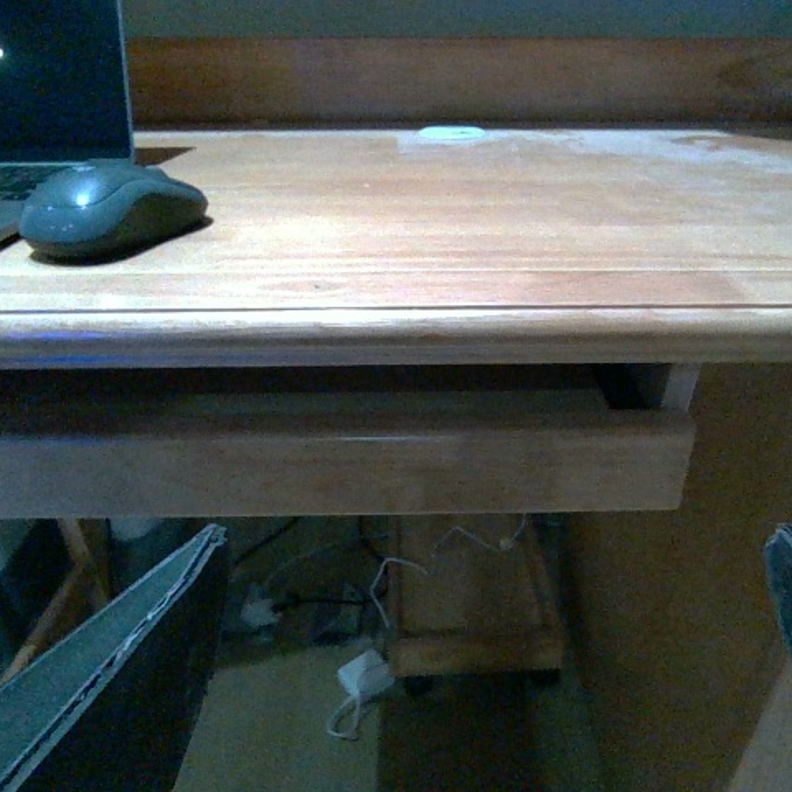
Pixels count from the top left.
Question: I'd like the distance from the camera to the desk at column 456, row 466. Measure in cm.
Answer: 30.9 cm

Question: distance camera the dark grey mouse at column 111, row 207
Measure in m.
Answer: 0.312 m

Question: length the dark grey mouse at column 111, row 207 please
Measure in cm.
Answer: 9.2 cm

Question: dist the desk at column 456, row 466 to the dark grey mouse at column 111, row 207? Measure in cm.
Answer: 20.6 cm

